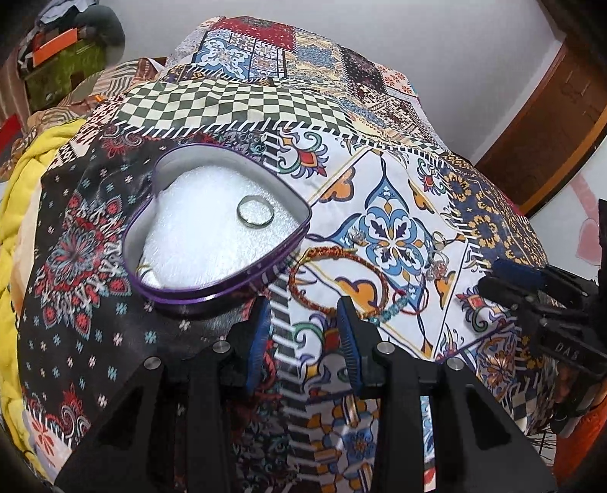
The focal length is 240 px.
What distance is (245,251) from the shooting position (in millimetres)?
114

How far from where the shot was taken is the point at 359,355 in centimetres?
7.3

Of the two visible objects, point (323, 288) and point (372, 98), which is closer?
point (323, 288)

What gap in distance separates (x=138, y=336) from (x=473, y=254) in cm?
27.5

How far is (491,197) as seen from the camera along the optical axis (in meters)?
0.221

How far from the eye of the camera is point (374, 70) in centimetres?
55.8

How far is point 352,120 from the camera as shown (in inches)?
8.93

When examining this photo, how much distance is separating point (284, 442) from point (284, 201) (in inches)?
5.23

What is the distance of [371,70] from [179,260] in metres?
0.755

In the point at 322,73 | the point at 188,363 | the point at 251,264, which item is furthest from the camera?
the point at 322,73

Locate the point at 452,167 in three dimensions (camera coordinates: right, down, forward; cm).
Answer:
(20.7, -11.0, 26.7)

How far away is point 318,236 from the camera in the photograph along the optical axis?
163 mm

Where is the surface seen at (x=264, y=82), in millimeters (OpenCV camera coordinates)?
(-76, -315, 370)

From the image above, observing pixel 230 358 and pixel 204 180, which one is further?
pixel 204 180

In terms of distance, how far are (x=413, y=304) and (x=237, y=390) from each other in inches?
5.53

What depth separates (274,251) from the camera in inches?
4.27

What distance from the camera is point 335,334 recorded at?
5.07 inches

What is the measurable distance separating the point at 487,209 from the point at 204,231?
0.285 meters

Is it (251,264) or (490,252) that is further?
(490,252)

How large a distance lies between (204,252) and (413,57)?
1.707m

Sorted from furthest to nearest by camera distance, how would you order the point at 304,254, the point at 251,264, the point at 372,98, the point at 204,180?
the point at 372,98 → the point at 304,254 → the point at 204,180 → the point at 251,264

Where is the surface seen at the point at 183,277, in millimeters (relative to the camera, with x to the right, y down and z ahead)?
(-55, 14, 98)

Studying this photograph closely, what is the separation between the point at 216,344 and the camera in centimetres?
7.6
